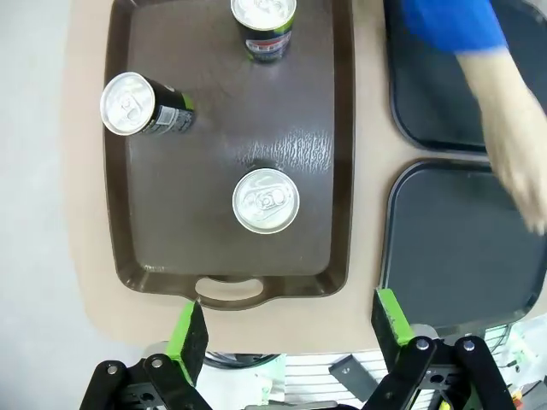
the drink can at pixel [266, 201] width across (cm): 5.1
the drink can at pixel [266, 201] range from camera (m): 0.235
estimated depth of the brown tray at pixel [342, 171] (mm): 346
